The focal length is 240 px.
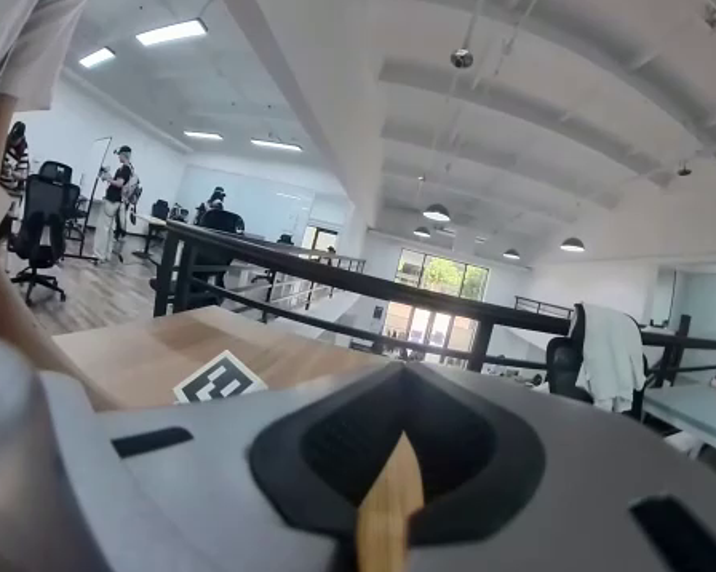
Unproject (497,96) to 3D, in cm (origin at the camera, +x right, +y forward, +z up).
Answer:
(183.1, 230.4, 255.8)

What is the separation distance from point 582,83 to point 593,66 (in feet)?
1.32

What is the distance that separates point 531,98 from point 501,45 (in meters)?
0.97

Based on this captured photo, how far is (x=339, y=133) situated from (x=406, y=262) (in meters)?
4.71

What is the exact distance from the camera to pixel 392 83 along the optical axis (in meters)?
2.63

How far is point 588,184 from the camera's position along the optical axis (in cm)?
326.3

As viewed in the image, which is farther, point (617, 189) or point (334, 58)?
point (617, 189)

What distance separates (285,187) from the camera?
5638 millimetres

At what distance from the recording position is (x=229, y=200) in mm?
5830

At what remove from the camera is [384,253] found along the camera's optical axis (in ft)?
22.26

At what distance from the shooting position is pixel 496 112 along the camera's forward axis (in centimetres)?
259.7

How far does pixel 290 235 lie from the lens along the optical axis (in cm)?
576.2

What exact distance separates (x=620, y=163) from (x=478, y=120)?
8.139 feet

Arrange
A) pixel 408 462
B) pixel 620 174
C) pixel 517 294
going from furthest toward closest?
pixel 517 294, pixel 620 174, pixel 408 462

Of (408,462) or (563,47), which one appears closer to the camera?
(408,462)

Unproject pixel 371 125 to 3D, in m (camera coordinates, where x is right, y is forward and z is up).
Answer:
(0.150, 3.570, 2.719)

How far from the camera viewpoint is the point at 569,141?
2434 millimetres

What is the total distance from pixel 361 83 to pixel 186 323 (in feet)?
10.47

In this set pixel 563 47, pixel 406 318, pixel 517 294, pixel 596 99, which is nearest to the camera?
pixel 563 47

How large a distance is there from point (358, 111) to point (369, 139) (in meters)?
1.18

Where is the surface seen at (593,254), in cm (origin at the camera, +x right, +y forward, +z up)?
(531.8, 391.2, 52.4)

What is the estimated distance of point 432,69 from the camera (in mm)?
2262

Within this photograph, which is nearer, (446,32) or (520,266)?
(446,32)
